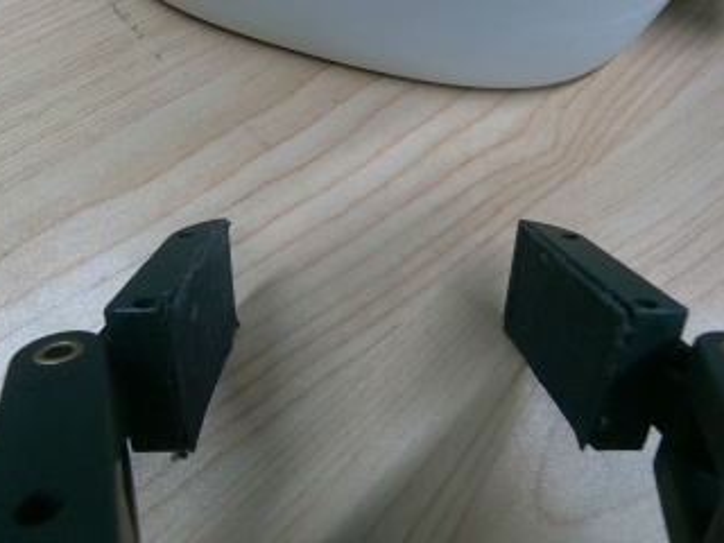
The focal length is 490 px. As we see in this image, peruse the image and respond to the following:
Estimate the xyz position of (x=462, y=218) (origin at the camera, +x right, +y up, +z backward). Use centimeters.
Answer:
(2.4, 1.3, -12.0)

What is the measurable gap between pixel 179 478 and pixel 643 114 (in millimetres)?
147

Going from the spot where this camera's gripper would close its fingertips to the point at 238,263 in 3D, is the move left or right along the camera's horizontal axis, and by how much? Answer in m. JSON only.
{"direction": "left", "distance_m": 0.033}

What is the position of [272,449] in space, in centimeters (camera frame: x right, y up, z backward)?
(-1.7, -3.5, -9.5)

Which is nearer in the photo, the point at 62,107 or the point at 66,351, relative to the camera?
the point at 66,351

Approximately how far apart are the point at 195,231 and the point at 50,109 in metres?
0.076

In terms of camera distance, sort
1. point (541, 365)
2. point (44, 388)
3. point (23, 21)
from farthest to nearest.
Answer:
point (23, 21), point (541, 365), point (44, 388)

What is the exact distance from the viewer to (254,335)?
0.104m

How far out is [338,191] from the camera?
0.121 m

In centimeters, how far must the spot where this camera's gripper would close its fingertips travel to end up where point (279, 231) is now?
2.7

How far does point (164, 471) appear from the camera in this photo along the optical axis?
91 millimetres

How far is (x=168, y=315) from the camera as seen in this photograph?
66mm

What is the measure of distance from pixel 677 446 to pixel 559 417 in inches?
1.40

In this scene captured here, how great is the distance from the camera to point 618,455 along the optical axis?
0.098 metres

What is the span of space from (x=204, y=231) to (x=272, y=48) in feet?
0.260

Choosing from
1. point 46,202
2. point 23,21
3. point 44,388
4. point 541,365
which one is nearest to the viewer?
point 44,388

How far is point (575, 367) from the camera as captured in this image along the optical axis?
0.078 m

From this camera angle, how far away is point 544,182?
0.414 feet

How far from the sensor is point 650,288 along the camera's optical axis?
2.79 inches

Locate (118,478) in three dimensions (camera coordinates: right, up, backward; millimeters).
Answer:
(-25, -21, -49)

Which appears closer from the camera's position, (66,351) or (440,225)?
(66,351)

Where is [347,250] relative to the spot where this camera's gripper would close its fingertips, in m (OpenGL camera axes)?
(-0.008, 0.007, -0.002)

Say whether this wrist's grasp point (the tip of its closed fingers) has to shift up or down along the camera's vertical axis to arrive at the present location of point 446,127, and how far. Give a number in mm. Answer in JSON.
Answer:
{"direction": "up", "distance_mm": 40}

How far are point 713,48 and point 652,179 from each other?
0.190ft

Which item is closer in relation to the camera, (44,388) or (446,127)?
(44,388)

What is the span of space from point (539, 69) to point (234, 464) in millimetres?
121

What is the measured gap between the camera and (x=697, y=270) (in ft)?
0.385
